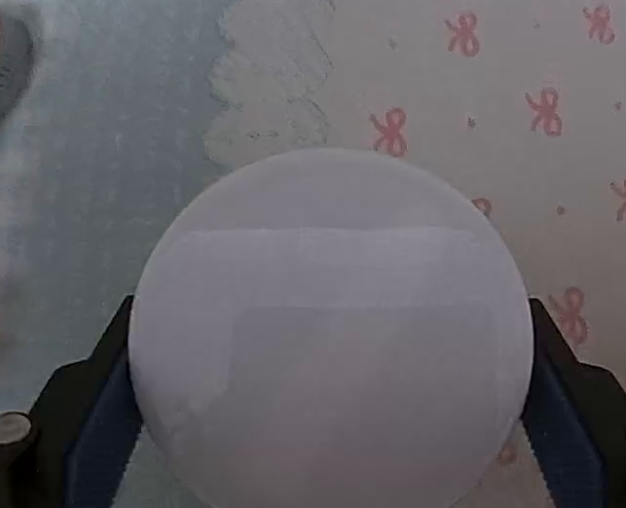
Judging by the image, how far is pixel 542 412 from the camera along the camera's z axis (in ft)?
0.306

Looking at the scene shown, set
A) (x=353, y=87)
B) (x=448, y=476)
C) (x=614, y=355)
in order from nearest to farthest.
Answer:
(x=448, y=476) → (x=614, y=355) → (x=353, y=87)

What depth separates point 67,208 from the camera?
0.586 ft

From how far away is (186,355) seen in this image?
97 mm

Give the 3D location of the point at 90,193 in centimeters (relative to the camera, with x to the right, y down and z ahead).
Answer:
(-7.0, -1.7, 17.9)

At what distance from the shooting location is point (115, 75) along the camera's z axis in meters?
0.186

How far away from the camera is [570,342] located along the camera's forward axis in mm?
156

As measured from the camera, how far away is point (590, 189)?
0.532 feet

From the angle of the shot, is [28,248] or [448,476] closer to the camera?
[448,476]

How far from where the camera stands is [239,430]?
3.74 inches

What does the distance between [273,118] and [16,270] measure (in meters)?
0.096

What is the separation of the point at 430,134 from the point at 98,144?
0.341 feet

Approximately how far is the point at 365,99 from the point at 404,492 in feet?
0.390

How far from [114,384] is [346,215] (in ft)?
0.156

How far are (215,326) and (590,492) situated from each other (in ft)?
0.207

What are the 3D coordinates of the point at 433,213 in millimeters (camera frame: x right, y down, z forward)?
(20, -7, 100)

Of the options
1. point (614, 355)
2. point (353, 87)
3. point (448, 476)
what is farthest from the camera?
point (353, 87)

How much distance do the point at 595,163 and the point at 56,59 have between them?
7.15 inches

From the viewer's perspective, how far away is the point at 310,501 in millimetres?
93

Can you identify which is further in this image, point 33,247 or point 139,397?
point 33,247

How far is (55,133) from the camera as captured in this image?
18.4cm

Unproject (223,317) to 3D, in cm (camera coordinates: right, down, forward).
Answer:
(-1.5, 1.1, 9.8)
